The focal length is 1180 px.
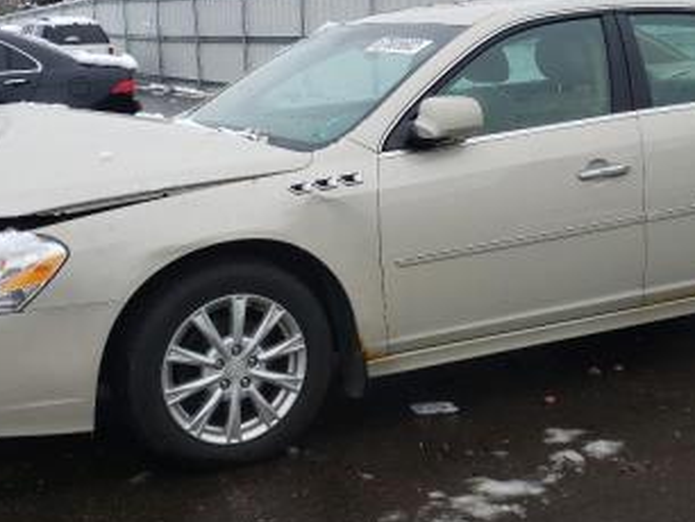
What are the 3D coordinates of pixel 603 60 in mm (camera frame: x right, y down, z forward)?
(1043, -820, 4775)

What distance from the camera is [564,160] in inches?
178

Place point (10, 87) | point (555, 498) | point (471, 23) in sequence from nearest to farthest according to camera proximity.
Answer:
point (555, 498) → point (471, 23) → point (10, 87)

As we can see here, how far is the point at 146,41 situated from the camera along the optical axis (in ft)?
93.4

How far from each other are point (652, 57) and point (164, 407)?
2480 millimetres

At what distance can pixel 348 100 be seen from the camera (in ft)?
15.1

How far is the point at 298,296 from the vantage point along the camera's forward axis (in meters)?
4.10

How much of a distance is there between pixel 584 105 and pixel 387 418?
1.48m

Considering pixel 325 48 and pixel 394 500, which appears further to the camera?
pixel 325 48

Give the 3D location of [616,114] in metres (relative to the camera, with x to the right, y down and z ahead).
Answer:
(1.08, -0.59, 4.70)

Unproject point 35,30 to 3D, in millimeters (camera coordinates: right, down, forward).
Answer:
(-7249, -5363, 27819)

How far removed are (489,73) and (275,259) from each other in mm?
1165

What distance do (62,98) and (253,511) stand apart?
315 inches

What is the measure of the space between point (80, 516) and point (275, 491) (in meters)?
0.63

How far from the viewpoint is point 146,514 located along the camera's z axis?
3.79 meters

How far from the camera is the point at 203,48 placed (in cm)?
2448

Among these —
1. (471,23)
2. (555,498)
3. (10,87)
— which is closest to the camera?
(555,498)

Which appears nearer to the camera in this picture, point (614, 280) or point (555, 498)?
point (555, 498)

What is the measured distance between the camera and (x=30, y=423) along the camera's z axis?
3.82 metres

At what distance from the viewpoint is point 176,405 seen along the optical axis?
3.97 m

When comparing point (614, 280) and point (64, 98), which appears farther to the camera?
point (64, 98)

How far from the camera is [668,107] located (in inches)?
189

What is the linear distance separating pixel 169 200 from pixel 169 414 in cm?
71
